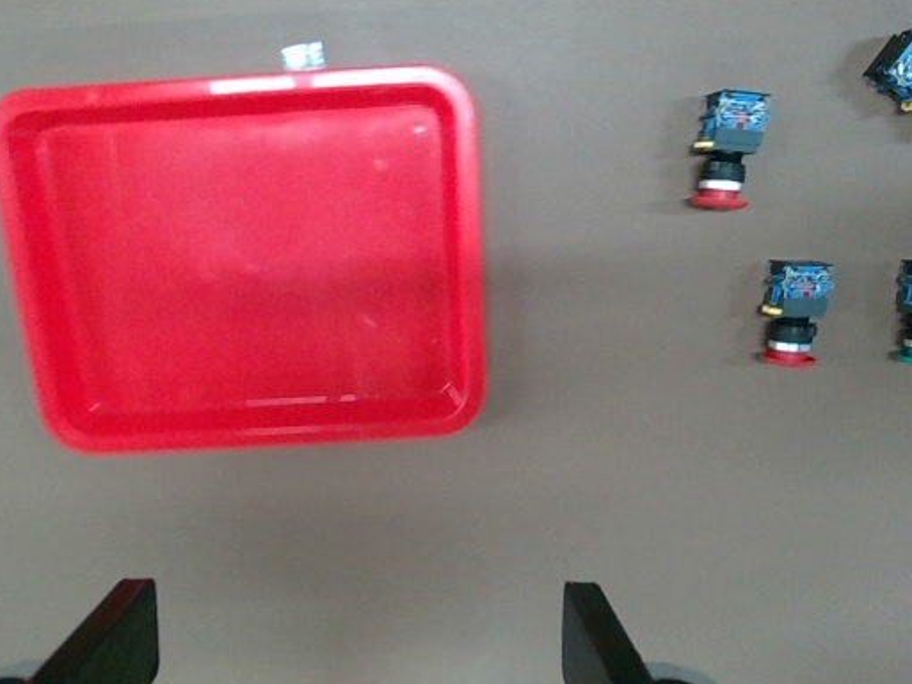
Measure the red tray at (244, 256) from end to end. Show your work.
Actual size ~ 33.3 cm
Opposite edges: (11, 274), (480, 247)
Size in the image = sqrt((480 - 11)**2 + (274 - 247)**2) = 470 px
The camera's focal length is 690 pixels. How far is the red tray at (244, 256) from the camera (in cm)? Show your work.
Distance from the camera = focal length * actual size / size in the image = 690 * 33.3 / 470 = 48.9 cm
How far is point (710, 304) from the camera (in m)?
0.528
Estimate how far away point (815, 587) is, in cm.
59.5
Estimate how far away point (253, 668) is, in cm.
61.1
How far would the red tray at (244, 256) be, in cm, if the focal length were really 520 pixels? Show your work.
Distance from the camera = focal length * actual size / size in the image = 520 * 33.3 / 470 = 36.8 cm
